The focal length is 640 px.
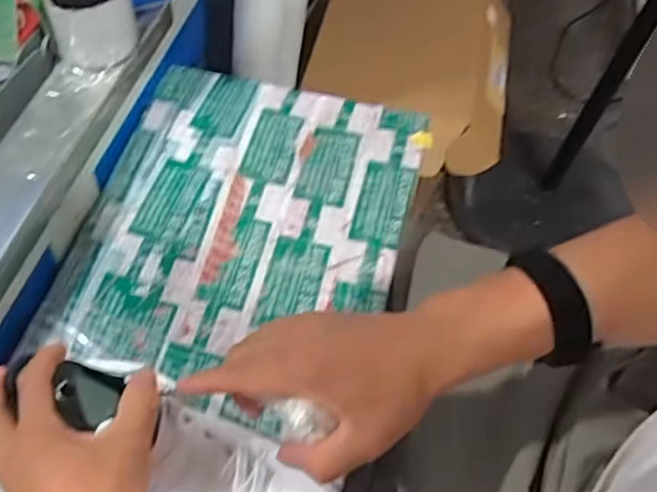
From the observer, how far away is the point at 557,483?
500 mm

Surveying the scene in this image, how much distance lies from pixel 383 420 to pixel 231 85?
0.506 meters

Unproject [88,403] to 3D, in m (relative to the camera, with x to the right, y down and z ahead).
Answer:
(-0.165, 0.110, 0.413)

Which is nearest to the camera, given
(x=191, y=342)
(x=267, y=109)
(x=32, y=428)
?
(x=32, y=428)

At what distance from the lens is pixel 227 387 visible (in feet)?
1.360

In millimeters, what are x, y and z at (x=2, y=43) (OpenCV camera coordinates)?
(-356, -223, 649)

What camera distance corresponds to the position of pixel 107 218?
64.2cm

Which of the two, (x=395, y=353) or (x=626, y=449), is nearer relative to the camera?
(x=395, y=353)

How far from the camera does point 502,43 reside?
3.805ft

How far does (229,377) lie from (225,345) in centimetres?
16.8

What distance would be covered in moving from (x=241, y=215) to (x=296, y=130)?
0.136m

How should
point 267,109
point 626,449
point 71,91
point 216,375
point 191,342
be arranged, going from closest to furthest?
point 216,375
point 626,449
point 191,342
point 71,91
point 267,109

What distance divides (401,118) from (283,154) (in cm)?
14.0

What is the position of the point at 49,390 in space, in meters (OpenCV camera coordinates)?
(-0.186, 0.097, 0.395)

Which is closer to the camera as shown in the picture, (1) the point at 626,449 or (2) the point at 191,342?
(1) the point at 626,449

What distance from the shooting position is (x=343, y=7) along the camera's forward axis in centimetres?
121.8

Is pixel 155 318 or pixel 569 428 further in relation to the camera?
pixel 155 318

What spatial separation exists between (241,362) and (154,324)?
0.193m

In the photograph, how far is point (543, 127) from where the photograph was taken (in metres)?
1.709

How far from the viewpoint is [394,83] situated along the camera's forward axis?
4.729ft

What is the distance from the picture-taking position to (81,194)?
0.642 m

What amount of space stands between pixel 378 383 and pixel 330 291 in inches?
9.13

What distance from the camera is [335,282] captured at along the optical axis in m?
0.634
